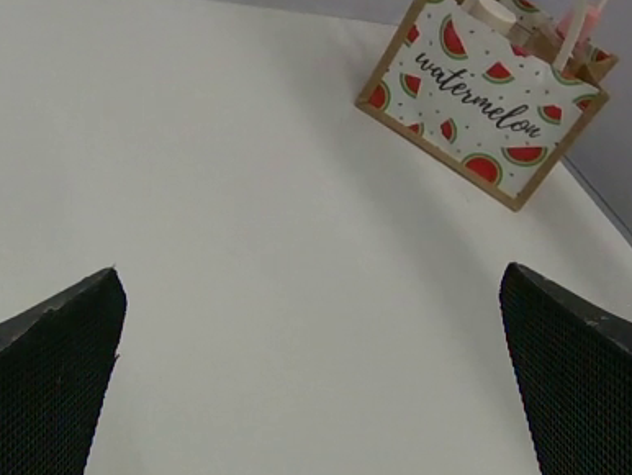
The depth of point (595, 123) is 88.0 centimeters.
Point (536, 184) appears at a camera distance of 68.5 centimeters.
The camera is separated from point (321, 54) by 75.3 centimeters.
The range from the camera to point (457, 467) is 45.2 centimeters.
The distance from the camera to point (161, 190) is 50.9 centimeters.
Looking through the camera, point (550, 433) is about 11.8 centimeters away.
